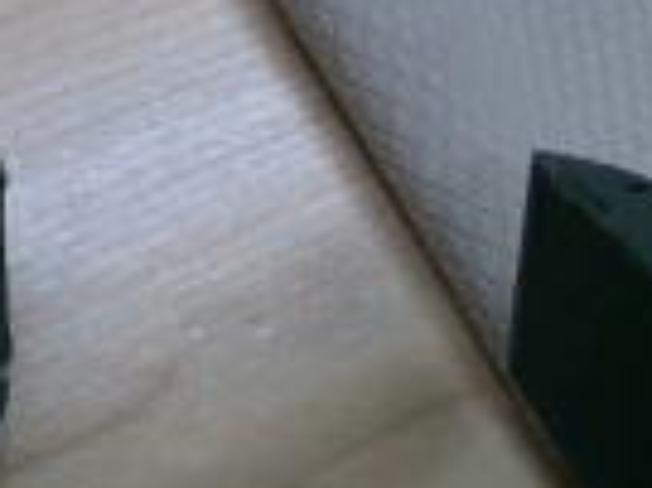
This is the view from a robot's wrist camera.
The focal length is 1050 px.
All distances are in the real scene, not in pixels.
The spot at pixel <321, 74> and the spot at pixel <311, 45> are 0.4 cm apart.
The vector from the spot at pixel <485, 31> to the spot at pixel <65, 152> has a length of 5.7 cm.
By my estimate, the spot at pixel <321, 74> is 12.9 cm from the camera.
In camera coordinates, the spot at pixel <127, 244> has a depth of 11.4 cm.
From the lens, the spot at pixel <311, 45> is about 12.9 cm away.
